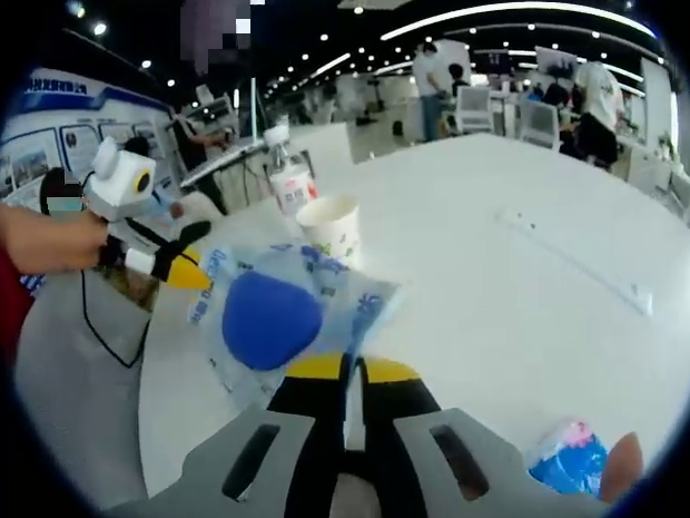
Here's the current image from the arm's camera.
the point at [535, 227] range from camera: 0.26 m
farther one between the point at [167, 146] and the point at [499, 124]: the point at [167, 146]
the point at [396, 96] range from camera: 4.09 m
